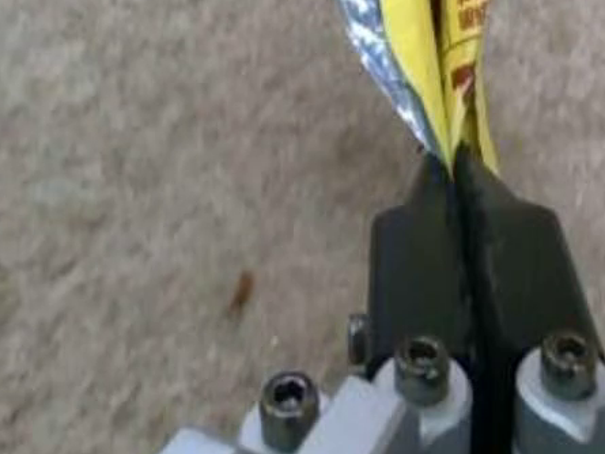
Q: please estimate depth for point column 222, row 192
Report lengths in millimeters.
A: Roughly 181 millimeters.
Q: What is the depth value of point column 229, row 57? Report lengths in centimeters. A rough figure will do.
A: It's 20 centimeters away.
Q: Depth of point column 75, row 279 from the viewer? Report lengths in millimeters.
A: It's 174 millimeters away.
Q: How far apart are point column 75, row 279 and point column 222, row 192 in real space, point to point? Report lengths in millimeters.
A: That's roughly 39 millimeters.
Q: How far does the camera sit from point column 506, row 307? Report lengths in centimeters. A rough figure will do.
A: Its depth is about 10 centimeters.
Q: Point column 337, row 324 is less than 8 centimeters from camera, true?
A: No
